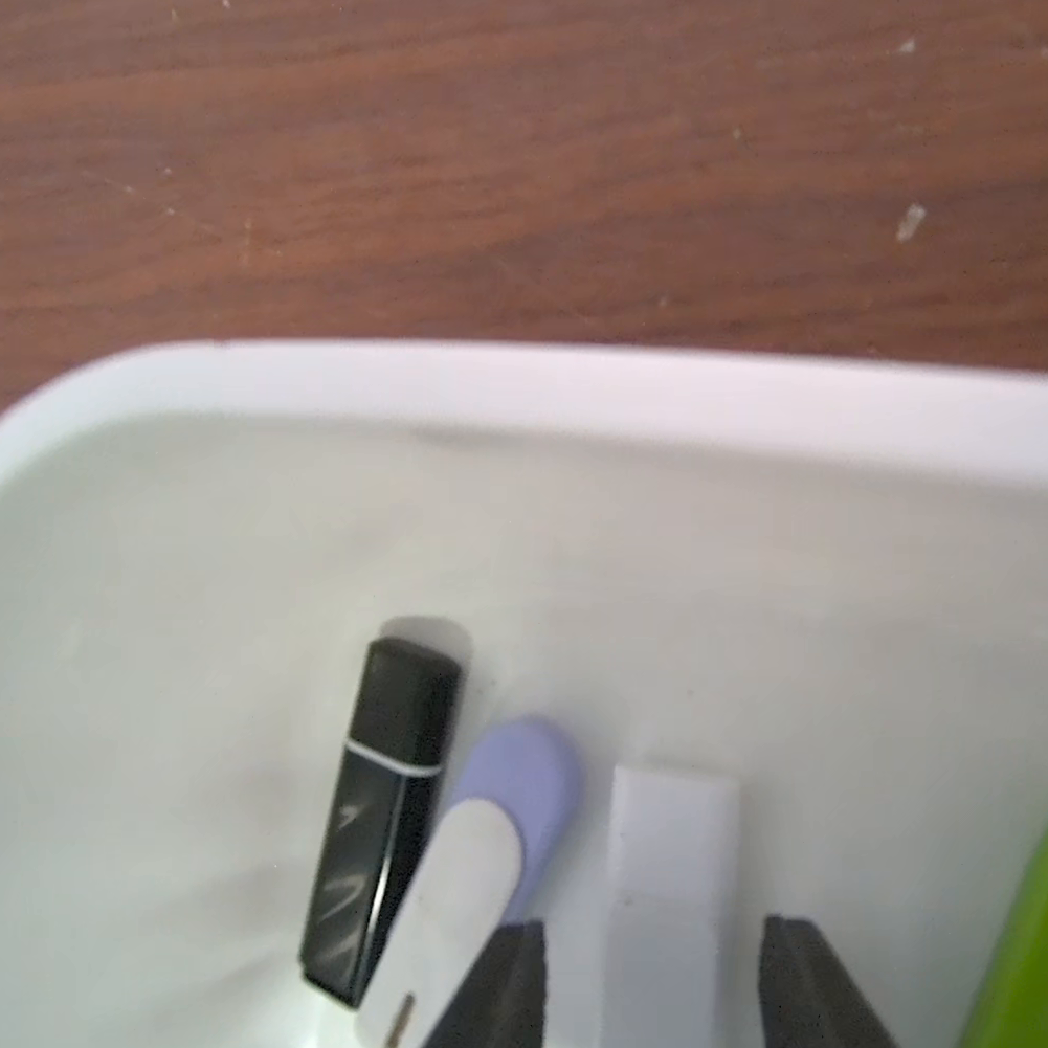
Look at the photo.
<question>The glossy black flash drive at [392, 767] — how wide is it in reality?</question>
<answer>1.7 cm</answer>
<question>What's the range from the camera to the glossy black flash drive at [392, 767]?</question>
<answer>12.2 cm</answer>
